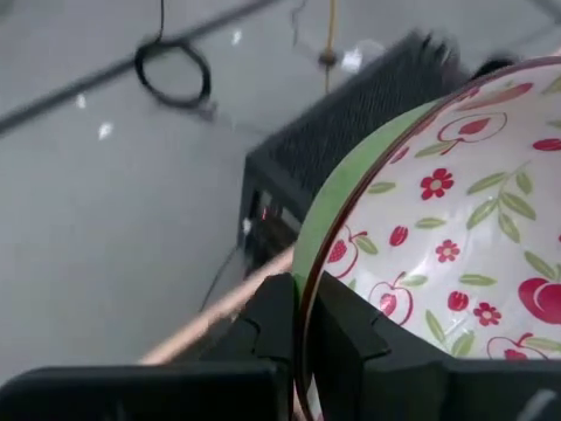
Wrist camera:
Determine the additional camera distance of point 253,92 over point 97,181.
(1) 0.35m (2) 0.24m
2

Determine the additional camera distance of point 47,147 over point 366,222.
(1) 2.51m (2) 1.18m
2

Determine the additional camera distance of point 57,126 over point 421,200.
(1) 2.53m (2) 1.21m (3) 0.58m
2

distance from camera to point 210,154?
(1) 1.39m (2) 5.46m (3) 2.75m (4) 0.70m
1

How long would a straight line from point 47,147 to point 366,222 be?
(1) 3.08m (2) 1.48m
2

